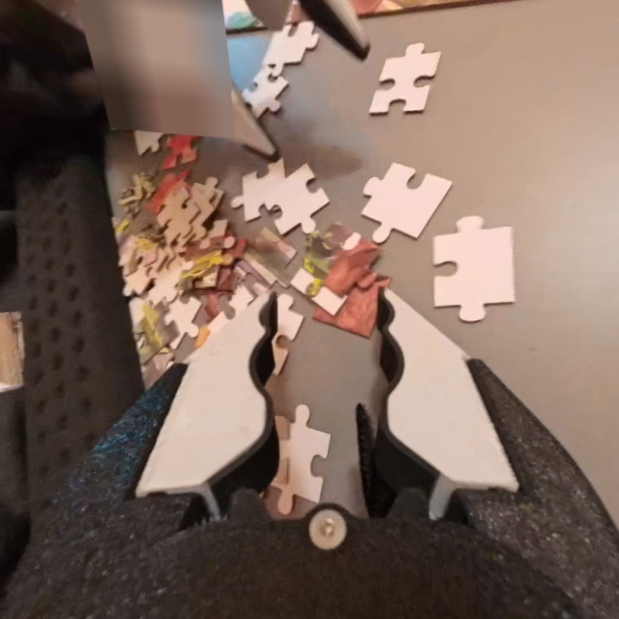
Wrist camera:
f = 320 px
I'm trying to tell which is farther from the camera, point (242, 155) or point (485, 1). point (242, 155)
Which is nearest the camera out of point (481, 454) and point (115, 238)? point (481, 454)
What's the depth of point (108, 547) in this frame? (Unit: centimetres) 5.4
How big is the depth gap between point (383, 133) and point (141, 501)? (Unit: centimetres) 11.9
